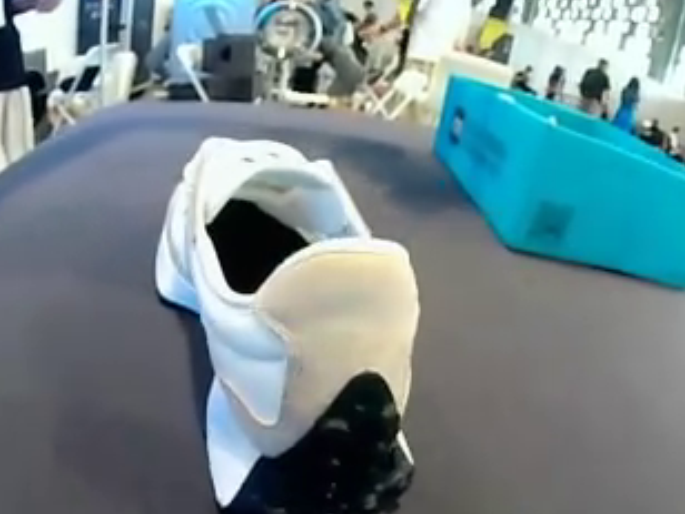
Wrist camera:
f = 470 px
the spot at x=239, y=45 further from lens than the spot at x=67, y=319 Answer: Yes.
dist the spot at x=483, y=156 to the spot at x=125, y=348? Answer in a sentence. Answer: Going straight from the spot at x=483, y=156 to the spot at x=125, y=348 covers 45.9 centimetres.
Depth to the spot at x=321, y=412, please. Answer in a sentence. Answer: The spot at x=321, y=412 is at a depth of 14.6 centimetres.
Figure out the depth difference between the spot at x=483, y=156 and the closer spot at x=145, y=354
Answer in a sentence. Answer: The camera's distance to the spot at x=483, y=156 is greater than its distance to the spot at x=145, y=354 by 29.7 centimetres.
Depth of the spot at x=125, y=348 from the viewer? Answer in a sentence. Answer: The z-distance from the camera to the spot at x=125, y=348 is 25.9 centimetres.
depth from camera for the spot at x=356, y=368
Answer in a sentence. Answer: The depth of the spot at x=356, y=368 is 14.5 centimetres.
